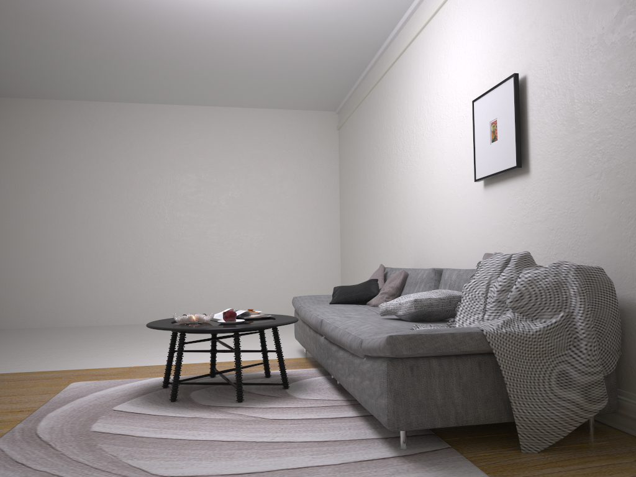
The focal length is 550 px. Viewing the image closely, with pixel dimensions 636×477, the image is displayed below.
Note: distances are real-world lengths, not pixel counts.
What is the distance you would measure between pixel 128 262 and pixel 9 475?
242 inches

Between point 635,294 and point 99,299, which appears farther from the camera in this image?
point 99,299

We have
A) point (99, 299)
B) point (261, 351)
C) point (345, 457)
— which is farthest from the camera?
point (99, 299)

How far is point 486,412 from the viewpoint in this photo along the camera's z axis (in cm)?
230

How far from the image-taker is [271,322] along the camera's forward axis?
334 centimetres

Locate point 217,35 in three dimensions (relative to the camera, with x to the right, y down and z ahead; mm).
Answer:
(-1284, -2129, 5743)

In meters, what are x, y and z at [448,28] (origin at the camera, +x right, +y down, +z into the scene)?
(0.88, -1.70, 4.44)

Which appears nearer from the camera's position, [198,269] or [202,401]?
[202,401]

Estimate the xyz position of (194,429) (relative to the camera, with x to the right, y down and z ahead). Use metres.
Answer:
(-0.69, 0.90, 2.62)

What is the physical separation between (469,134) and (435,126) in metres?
0.69

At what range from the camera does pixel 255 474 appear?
203 centimetres

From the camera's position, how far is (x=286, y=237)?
8405mm

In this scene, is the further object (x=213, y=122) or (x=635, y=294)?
(x=213, y=122)

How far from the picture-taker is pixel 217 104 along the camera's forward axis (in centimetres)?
816

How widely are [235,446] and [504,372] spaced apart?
1.18 m

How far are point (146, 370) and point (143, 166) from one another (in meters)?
4.54

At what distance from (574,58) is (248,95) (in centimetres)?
562

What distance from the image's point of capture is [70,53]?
6.15 metres

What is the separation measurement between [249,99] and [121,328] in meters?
3.65

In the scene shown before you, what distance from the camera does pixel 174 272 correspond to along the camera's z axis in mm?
8042

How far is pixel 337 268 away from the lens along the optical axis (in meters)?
8.55

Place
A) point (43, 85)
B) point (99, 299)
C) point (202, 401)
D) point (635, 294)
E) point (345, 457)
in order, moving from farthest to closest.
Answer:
point (99, 299), point (43, 85), point (202, 401), point (635, 294), point (345, 457)

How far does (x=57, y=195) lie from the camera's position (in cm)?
776
